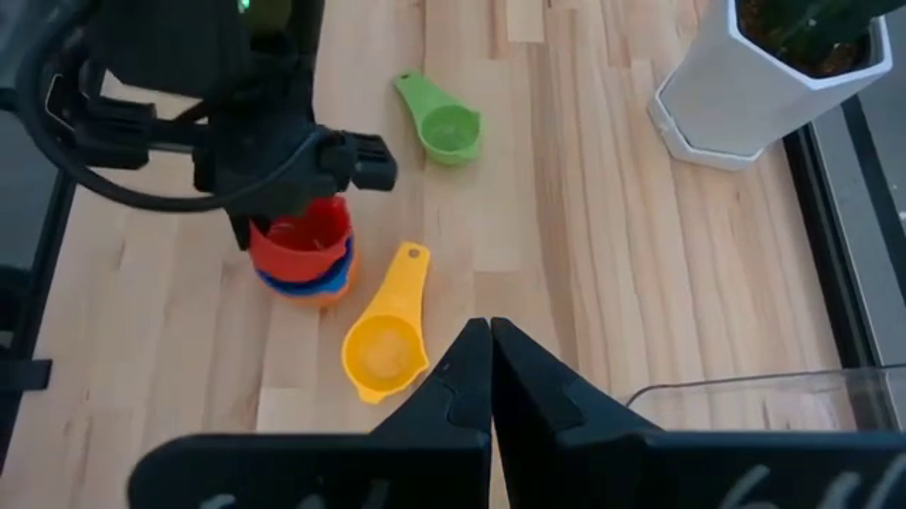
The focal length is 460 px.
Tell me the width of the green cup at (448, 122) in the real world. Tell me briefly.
51 mm

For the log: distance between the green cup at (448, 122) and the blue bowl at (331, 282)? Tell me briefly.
~208 mm

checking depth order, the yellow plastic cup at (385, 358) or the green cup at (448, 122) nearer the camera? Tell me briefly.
The yellow plastic cup, I think.

